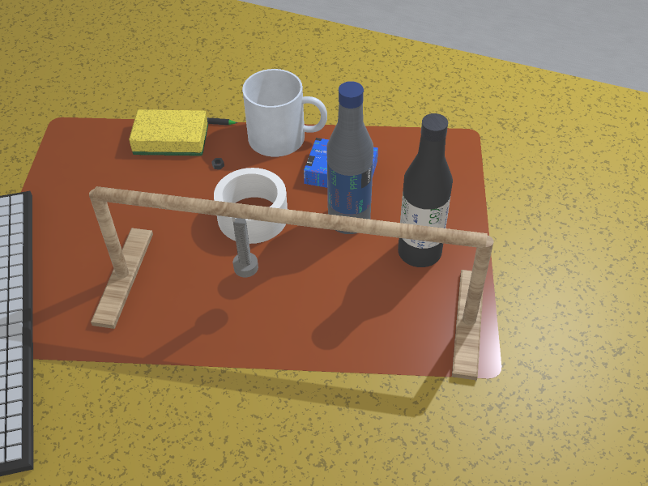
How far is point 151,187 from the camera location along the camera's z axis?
1.202 metres

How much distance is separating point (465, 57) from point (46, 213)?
0.724 m

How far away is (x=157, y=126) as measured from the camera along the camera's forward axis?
1239 mm

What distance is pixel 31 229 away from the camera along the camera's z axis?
1.146 m

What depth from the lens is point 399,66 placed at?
4.512ft

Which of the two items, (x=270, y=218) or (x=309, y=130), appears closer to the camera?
(x=270, y=218)

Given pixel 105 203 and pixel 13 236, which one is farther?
pixel 13 236

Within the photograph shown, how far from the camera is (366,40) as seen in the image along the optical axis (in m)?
1.424

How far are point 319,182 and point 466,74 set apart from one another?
0.353 meters

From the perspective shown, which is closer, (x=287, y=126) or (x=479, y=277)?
(x=479, y=277)

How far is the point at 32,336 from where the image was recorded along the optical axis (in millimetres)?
1033

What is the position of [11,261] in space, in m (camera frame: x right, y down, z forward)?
(-0.416, 0.024, 1.094)

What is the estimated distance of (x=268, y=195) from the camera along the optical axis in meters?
1.174

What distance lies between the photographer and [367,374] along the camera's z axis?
99.4cm

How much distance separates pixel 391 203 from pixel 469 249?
13.3 cm

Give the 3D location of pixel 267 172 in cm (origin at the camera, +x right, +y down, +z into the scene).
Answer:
(-7.9, -9.9, 115.1)

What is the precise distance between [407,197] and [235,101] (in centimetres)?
42.9
